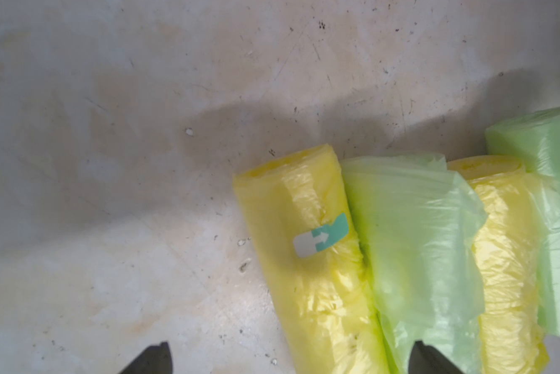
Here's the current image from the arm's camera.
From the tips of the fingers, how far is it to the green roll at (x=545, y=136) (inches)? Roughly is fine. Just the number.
7
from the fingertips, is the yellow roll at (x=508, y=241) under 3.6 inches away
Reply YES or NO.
NO
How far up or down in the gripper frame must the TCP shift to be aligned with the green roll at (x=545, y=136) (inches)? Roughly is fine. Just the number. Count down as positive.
-2
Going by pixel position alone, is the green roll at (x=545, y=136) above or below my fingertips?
above
